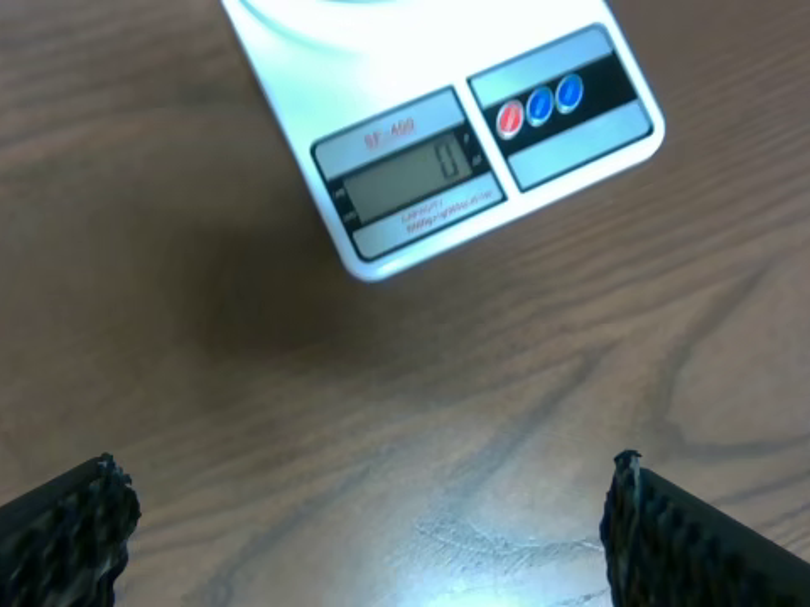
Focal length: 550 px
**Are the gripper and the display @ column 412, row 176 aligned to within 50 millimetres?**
Yes

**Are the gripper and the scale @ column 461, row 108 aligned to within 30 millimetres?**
No

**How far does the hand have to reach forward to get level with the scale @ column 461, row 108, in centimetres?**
Close to 17.4 centimetres.

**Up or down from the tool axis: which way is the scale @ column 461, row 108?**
The gripper should go up.

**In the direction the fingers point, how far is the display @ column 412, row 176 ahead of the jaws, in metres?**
I'd say 0.158 metres.

